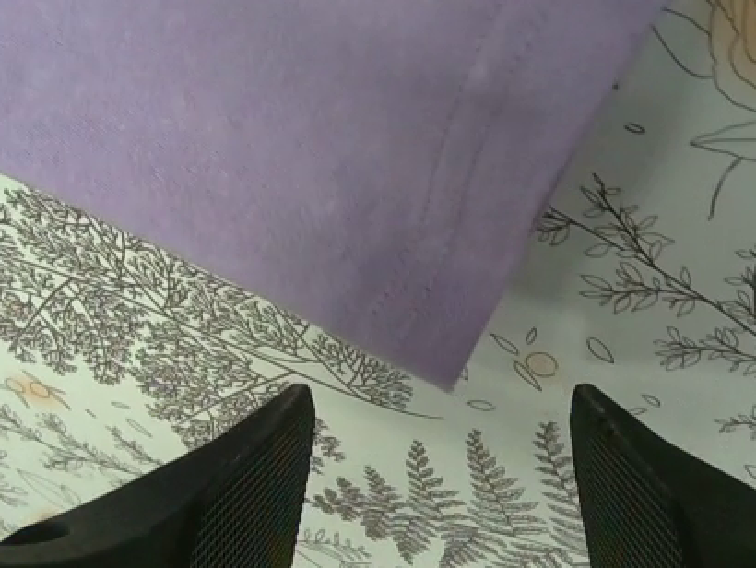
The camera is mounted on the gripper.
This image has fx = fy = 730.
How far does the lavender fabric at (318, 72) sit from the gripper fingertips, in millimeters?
68 mm
